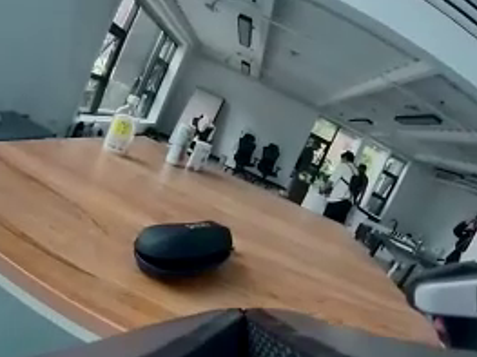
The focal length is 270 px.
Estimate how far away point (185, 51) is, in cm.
532.6
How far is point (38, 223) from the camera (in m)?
0.29
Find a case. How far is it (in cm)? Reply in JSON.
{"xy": [182, 245], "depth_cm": 32.2}
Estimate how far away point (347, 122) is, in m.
5.25
